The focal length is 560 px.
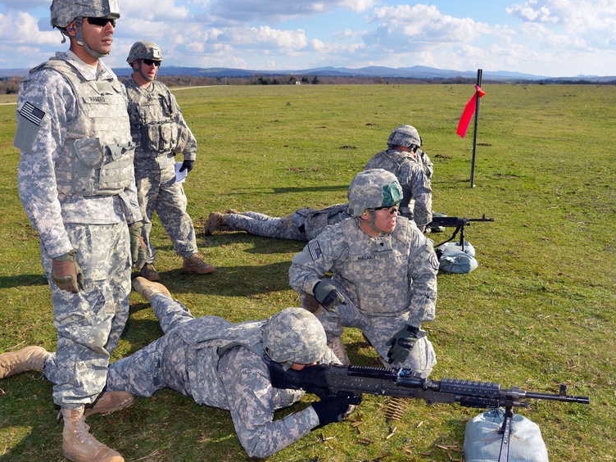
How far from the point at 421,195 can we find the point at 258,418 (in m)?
5.09

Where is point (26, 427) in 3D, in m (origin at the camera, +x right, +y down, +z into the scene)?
(-2.43, 1.69, 4.81)

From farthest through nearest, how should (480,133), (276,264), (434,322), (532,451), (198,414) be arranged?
(480,133)
(276,264)
(434,322)
(198,414)
(532,451)

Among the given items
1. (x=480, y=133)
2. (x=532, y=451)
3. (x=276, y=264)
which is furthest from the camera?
(x=480, y=133)

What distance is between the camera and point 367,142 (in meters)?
22.5

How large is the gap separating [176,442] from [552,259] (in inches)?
276

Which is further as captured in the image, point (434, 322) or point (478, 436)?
point (434, 322)

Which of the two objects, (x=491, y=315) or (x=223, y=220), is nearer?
(x=491, y=315)

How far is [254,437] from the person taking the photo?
4.25 metres

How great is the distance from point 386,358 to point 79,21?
409cm

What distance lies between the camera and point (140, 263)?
6.57 metres

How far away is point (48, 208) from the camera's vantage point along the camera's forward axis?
13.5 ft

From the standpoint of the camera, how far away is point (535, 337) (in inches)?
258

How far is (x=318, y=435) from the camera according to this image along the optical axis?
15.8 ft

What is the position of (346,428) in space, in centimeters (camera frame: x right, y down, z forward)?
(34, 174, 490)

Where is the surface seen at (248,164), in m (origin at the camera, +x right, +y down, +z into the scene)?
(-1.86, -2.09, 17.52)

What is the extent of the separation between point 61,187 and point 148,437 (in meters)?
2.19

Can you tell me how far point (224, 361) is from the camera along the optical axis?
457 centimetres

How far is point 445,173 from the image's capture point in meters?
16.4

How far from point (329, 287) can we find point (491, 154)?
53.5 ft

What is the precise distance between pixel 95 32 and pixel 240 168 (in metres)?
12.5

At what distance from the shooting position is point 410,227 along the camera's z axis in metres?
5.83

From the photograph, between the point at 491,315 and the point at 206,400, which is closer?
the point at 206,400
